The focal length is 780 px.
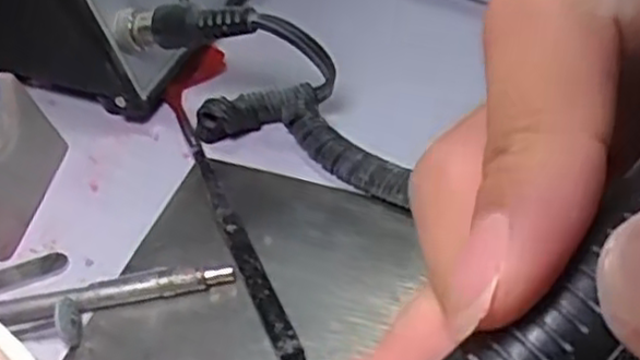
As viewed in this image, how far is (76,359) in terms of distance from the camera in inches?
10.23

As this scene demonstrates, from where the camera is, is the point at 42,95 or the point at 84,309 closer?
the point at 84,309

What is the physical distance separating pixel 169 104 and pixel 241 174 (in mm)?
56

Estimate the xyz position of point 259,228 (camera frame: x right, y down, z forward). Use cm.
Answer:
(-2.3, 1.9, 30.0)

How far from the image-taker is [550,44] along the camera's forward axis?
0.103 meters

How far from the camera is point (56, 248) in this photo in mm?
297

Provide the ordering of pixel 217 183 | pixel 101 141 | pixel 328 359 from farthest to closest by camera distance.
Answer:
pixel 101 141
pixel 217 183
pixel 328 359

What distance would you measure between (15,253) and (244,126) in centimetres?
10.5

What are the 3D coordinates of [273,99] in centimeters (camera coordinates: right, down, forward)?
(-2.0, -3.5, 33.7)

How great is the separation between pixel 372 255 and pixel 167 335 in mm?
80

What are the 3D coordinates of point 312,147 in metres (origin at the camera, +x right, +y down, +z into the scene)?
(-0.003, -0.013, 0.317)

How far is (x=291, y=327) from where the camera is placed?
0.259 meters

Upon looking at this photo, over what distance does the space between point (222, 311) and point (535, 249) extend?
191 mm

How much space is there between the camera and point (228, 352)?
0.851 ft

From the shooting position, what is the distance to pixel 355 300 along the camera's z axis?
27.4 cm

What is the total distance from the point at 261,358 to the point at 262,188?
8.5cm

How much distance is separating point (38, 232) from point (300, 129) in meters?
0.112

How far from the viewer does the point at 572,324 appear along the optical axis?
0.096 metres

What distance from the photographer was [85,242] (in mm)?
299

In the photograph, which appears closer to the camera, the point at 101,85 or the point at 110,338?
the point at 110,338

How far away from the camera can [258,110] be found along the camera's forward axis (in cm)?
33.6

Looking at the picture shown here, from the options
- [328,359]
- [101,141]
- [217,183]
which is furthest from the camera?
[101,141]

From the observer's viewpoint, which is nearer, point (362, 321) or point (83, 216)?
point (362, 321)
